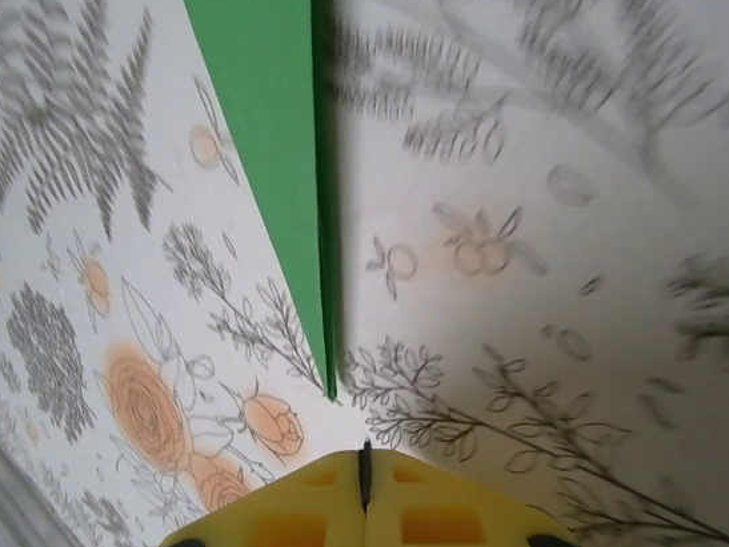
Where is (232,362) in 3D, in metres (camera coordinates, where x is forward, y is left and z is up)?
(0.126, 0.032, -0.022)

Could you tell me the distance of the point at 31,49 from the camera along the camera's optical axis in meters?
0.141

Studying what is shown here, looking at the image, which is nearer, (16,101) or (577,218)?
(577,218)

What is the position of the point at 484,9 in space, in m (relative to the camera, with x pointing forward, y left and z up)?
(0.072, -0.017, 0.037)

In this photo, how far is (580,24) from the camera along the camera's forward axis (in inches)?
2.60

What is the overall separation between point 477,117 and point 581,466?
5.7 centimetres

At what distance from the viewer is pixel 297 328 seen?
0.360 ft

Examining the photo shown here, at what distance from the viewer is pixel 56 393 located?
19.4 cm

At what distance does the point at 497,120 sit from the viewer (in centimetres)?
7.5

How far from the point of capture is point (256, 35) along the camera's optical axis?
0.091m

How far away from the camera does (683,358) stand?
0.070 m

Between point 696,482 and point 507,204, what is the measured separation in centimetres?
4.8

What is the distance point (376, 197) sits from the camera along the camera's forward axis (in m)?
0.090

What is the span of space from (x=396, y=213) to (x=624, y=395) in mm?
45

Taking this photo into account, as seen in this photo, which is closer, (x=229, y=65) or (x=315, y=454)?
(x=229, y=65)

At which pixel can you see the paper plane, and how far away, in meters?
(261, 120), 0.096 meters

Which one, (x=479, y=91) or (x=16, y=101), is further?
(x=16, y=101)

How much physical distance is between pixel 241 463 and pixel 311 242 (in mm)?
71
